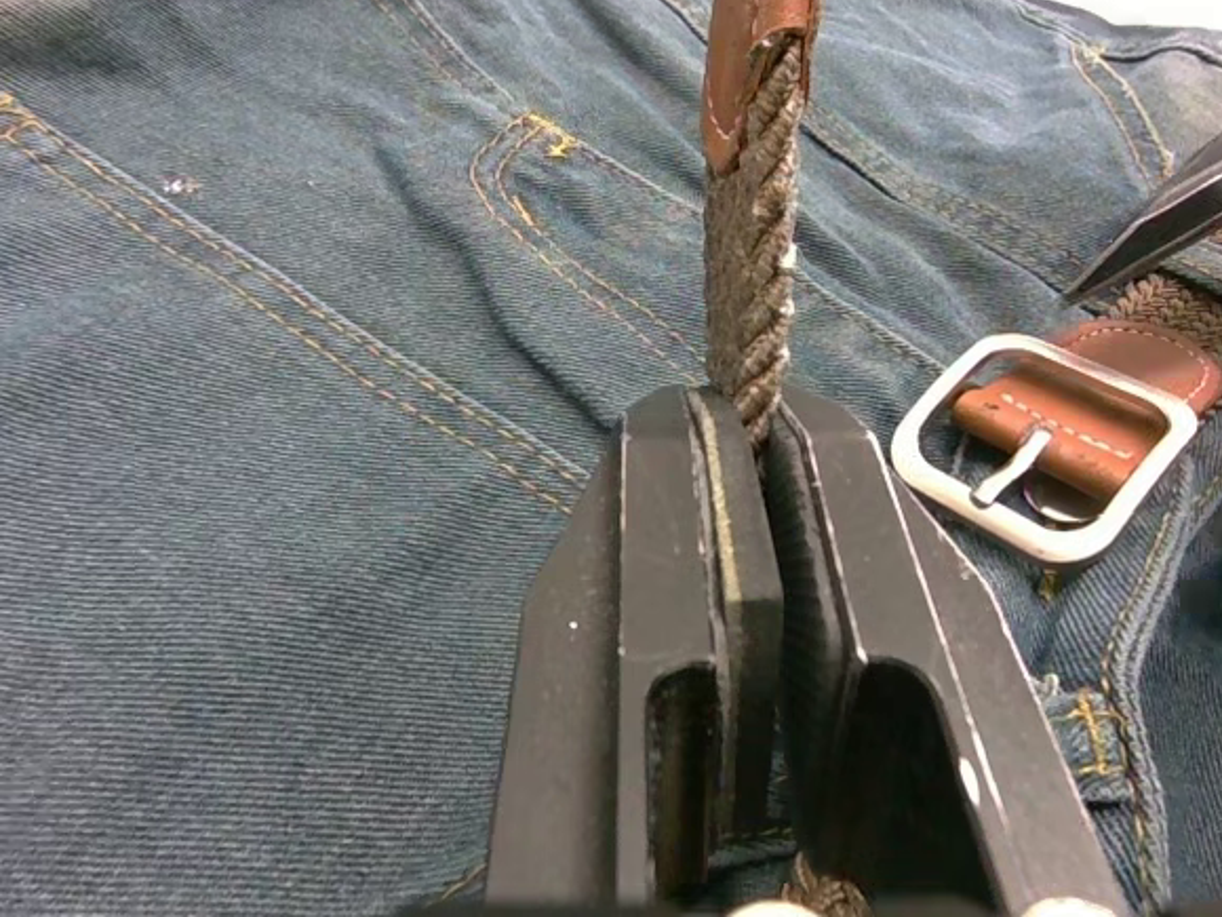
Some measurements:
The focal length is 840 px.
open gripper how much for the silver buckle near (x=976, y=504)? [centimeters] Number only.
4.3
